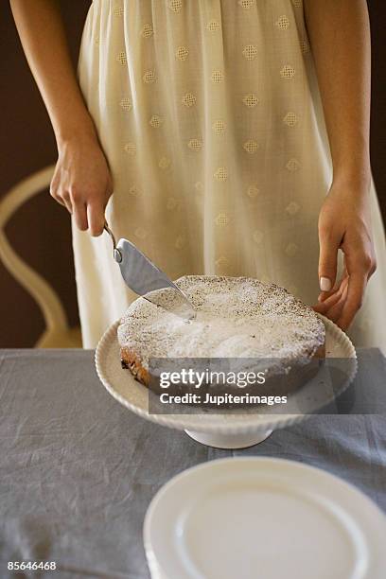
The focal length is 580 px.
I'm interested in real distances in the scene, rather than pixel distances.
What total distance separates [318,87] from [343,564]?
2.50ft

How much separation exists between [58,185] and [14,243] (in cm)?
77

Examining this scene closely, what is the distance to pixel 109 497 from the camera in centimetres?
58

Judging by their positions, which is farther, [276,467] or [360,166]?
[360,166]

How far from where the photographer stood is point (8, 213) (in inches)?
63.0

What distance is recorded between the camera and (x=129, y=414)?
71cm

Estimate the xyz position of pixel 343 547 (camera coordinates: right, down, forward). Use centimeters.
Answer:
(11, 19, 43)

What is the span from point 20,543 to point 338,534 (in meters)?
0.29

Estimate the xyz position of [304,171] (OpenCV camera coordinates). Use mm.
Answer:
(185, -196, 959)

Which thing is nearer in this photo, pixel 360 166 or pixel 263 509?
pixel 263 509

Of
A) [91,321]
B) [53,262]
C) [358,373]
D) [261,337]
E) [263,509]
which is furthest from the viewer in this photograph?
[53,262]

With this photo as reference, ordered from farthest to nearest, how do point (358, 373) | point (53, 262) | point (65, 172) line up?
point (53, 262) > point (65, 172) > point (358, 373)

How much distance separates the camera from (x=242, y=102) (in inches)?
36.4

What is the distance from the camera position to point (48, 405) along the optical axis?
726 millimetres

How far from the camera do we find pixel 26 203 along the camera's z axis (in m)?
1.61

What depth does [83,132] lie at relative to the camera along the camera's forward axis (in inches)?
37.5

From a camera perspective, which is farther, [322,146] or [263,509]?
[322,146]

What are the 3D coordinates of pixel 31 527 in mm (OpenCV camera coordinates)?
(-155, 229, 554)

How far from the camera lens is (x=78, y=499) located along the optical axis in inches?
23.0

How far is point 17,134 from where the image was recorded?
1.53m

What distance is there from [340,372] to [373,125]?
904mm

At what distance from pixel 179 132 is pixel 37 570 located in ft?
2.24

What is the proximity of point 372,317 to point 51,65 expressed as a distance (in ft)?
2.32
